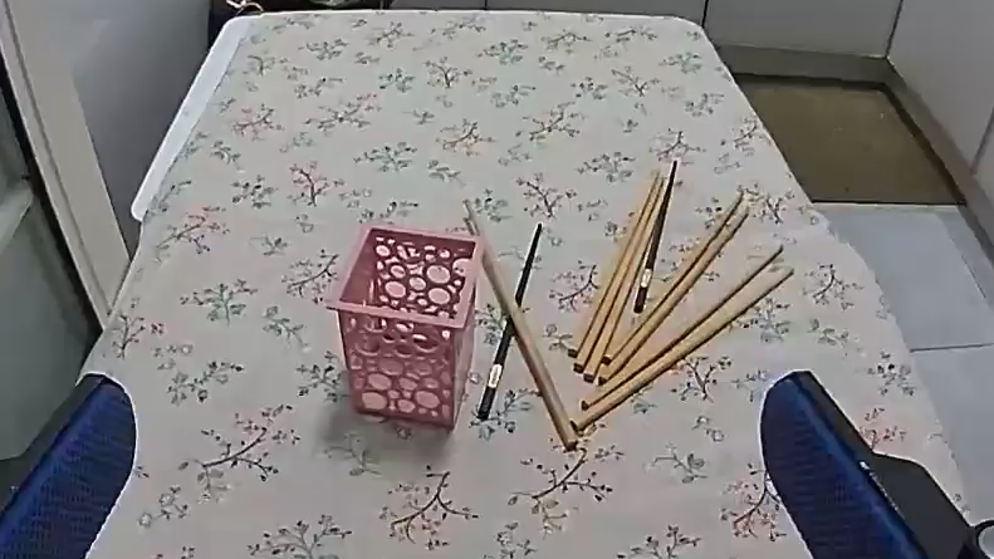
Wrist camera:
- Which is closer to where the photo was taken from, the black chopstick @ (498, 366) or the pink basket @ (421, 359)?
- From the camera's viewpoint, the closer of the black chopstick @ (498, 366) and the pink basket @ (421, 359) is the pink basket.
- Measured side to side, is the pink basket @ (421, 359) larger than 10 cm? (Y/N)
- N
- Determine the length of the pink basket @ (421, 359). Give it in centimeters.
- Based on the photo, the length of the pink basket @ (421, 359) is estimated at 12.2 cm.
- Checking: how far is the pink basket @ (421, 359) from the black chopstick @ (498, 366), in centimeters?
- The distance separating the pink basket @ (421, 359) and the black chopstick @ (498, 366) is roughly 9.0 cm.
